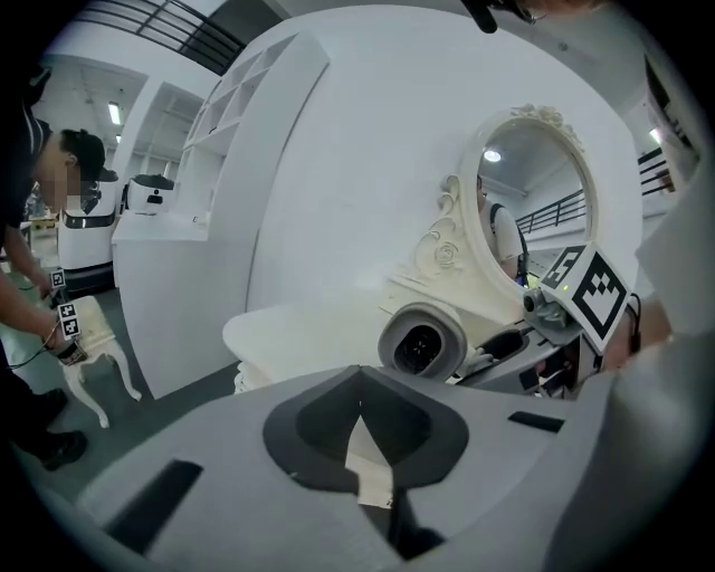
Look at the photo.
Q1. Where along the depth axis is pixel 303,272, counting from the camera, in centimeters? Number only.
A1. 67.8

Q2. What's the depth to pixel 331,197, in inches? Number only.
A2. 23.5

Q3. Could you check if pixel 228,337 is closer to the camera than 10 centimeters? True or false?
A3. false

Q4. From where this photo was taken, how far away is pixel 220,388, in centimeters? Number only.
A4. 71.6

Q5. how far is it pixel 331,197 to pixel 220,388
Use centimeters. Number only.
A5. 115.6

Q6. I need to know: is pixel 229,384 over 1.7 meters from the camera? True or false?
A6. false

